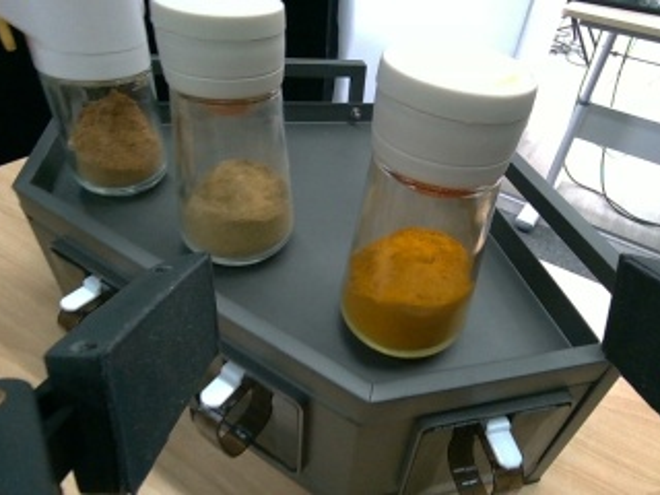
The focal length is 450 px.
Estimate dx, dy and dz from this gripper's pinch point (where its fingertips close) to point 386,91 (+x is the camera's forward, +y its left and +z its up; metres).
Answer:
(0.033, 0.001, 0.057)

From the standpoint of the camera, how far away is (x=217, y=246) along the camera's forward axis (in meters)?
0.238

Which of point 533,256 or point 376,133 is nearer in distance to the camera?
point 376,133

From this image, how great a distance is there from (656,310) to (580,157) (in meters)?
2.421

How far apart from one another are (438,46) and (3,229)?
1.463 feet

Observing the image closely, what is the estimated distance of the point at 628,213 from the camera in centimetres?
176.1

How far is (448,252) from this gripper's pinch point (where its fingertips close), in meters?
0.066

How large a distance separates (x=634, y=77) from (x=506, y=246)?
2062 mm

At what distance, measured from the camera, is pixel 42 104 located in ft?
3.707

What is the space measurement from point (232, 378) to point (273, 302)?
0.042m

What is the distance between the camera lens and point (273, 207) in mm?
237

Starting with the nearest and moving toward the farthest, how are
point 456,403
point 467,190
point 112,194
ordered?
point 467,190 < point 456,403 < point 112,194

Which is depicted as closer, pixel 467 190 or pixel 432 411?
pixel 467 190

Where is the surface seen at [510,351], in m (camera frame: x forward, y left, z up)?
(0.212, -0.088, -0.051)

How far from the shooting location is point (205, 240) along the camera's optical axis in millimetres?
238

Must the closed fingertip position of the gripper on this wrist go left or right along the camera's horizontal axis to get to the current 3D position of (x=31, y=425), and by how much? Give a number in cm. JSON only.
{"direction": "left", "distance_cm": 5.4}

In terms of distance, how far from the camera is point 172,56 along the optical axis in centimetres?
19.0

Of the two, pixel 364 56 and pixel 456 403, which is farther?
pixel 364 56

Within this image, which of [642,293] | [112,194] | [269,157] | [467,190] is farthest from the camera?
[112,194]

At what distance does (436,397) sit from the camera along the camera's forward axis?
0.574 ft

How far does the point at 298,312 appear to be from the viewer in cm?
22.7

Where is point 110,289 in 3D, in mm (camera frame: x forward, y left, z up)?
(249, 116, -22)

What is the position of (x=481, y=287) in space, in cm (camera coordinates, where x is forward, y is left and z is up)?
(24.6, -8.6, -2.3)

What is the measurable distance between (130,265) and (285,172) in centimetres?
8.9

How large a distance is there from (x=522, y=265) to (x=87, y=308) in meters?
0.240

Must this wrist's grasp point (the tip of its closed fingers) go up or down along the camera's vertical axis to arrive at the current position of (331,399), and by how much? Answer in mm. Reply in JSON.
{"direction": "down", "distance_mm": 54}

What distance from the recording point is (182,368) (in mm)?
85
